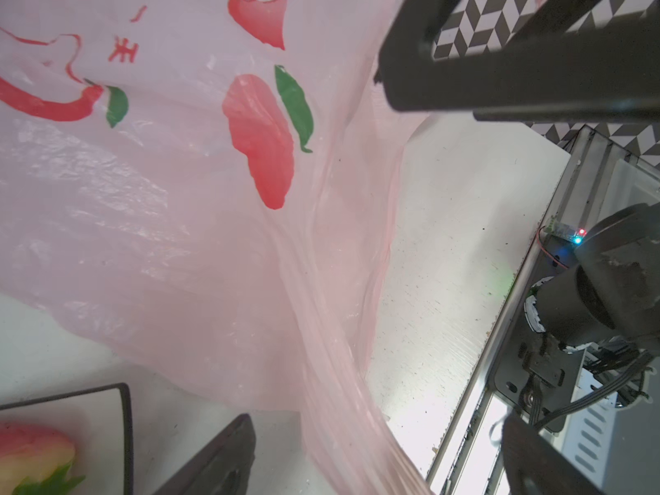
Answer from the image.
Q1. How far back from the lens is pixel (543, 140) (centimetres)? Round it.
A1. 37 cm

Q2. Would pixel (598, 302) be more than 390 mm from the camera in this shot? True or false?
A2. false

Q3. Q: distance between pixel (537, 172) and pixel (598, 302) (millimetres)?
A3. 214 mm

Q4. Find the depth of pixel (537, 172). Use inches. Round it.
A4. 13 in

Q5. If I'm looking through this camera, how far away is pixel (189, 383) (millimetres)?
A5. 221 mm

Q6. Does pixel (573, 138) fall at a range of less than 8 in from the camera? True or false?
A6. false

